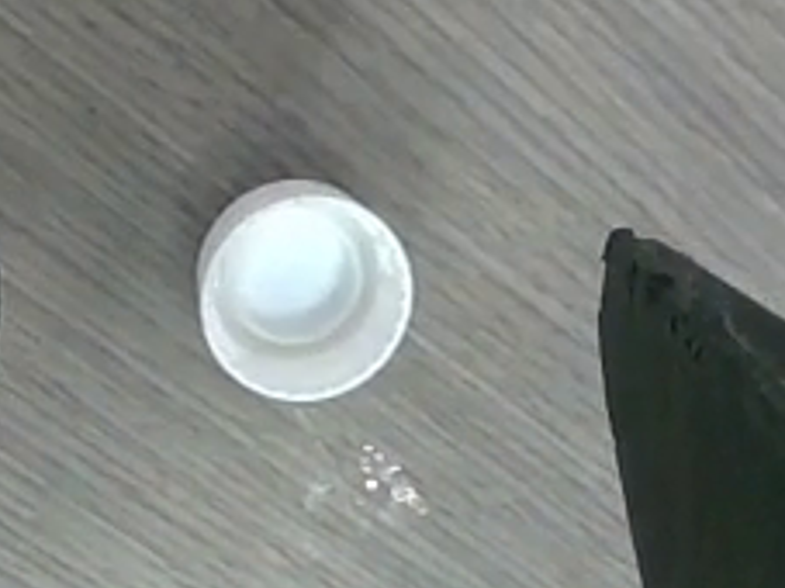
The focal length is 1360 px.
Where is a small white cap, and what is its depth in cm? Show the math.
Pixel: (302, 271)
Edges: (306, 181), (306, 399)
Span in pixels = 399 - 181 = 218 px
Real span: about 3.3 cm
Distance from the camera = focal length * real span / span in pixels = 1360 * 3.3 / 218 = 20.6 cm
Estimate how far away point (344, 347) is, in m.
0.20
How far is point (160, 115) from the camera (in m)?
0.20
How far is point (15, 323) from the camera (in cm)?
20.2
